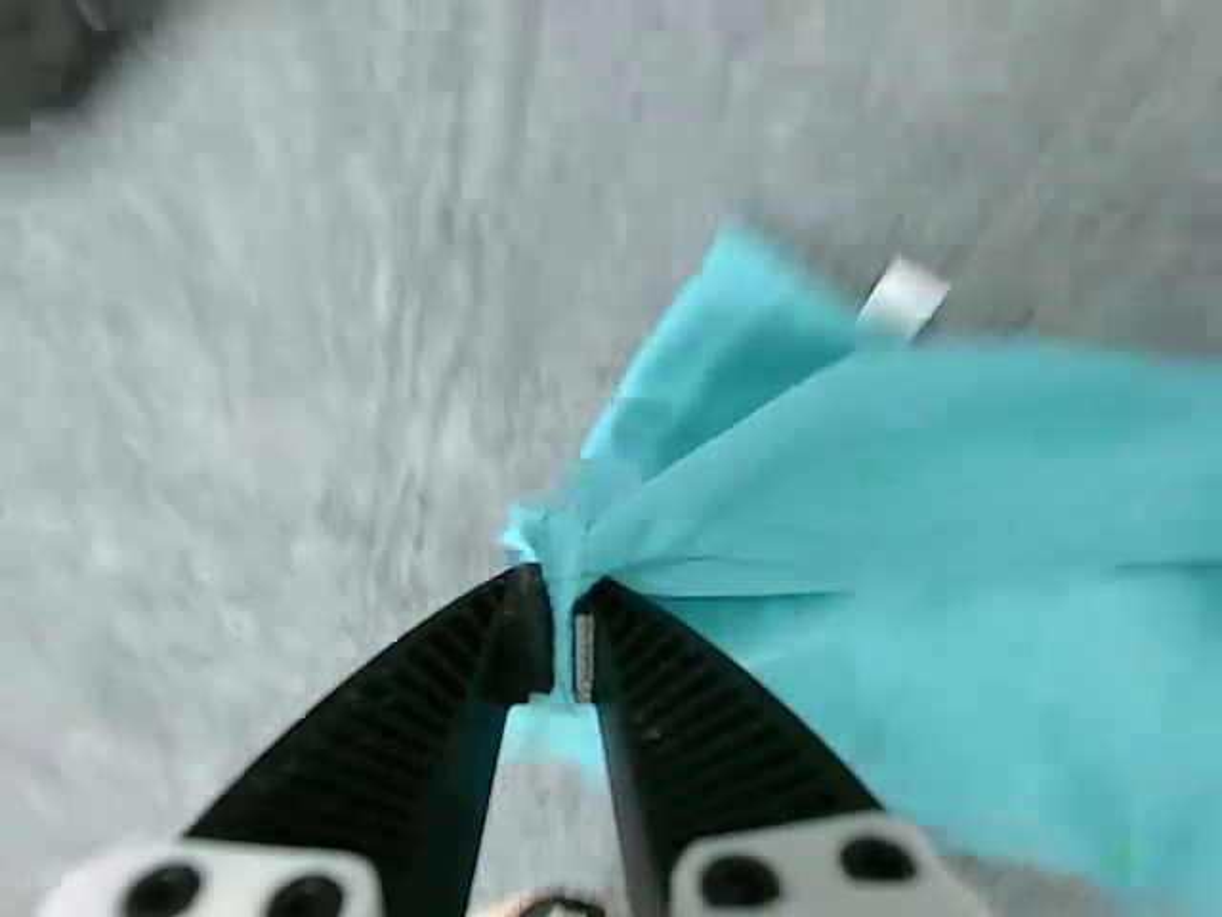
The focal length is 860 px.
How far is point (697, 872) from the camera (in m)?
0.072
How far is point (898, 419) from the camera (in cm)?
15.7
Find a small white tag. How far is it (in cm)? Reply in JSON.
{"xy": [902, 300], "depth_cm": 18.3}
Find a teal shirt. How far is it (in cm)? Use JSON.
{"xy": [917, 516], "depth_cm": 16.2}
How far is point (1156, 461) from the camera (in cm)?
15.6
